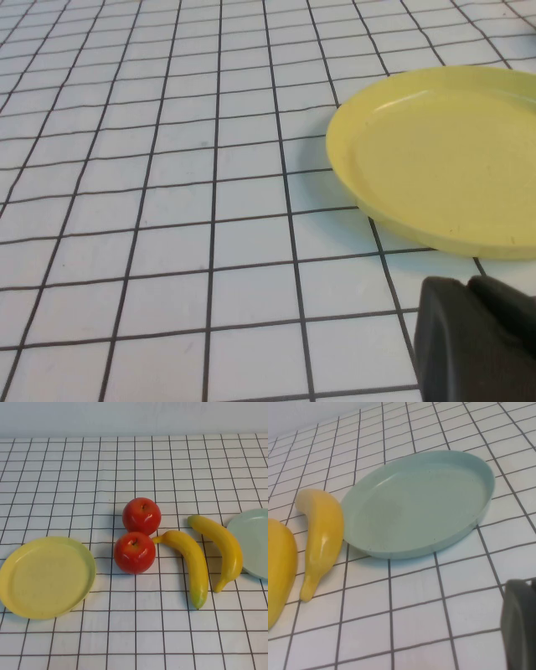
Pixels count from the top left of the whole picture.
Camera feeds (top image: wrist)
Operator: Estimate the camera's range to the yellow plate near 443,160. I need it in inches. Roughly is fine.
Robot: The camera is 13 inches from the yellow plate near 443,160.
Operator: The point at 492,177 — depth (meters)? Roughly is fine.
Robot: Looks like 0.32 meters.
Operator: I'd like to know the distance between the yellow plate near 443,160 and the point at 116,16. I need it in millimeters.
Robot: My estimate is 432 millimeters.
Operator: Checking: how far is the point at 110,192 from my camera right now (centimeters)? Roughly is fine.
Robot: Approximately 35 centimeters.
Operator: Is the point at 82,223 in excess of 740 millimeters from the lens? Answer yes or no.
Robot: no
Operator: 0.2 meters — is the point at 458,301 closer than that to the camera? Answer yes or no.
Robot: yes
